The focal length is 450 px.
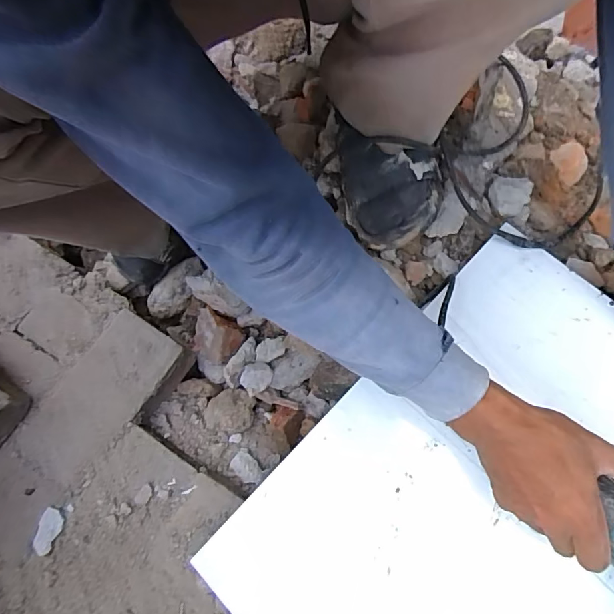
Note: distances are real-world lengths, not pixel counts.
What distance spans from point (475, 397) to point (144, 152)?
0.906ft

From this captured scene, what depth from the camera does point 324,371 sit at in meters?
0.587

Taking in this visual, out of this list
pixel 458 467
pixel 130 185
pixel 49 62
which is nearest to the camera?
pixel 49 62

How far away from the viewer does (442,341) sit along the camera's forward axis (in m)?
0.348

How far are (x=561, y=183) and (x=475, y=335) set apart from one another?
25.1cm

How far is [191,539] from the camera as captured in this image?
1.724 ft

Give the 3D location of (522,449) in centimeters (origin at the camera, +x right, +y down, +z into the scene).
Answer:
(16.8, 11.1, 33.6)

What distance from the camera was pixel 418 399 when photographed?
352 millimetres

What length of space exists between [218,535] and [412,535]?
0.194m

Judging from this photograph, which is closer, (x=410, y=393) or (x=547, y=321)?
(x=410, y=393)

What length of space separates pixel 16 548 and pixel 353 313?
51.3 cm

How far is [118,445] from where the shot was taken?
0.572 meters

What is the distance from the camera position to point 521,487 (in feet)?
1.128

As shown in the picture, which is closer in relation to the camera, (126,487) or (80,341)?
(126,487)

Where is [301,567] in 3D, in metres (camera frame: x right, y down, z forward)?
(-0.004, 0.254, 0.440)

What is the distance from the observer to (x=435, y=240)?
0.558 meters

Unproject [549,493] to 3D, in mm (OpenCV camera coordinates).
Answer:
(188, 144, 331)

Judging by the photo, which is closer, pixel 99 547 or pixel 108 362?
pixel 99 547

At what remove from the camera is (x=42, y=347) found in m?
0.629

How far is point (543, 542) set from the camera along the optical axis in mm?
413

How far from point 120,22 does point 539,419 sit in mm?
366

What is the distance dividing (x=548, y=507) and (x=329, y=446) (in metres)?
0.213

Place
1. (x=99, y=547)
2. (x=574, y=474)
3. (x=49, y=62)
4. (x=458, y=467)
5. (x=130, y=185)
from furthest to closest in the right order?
(x=99, y=547)
(x=458, y=467)
(x=574, y=474)
(x=130, y=185)
(x=49, y=62)
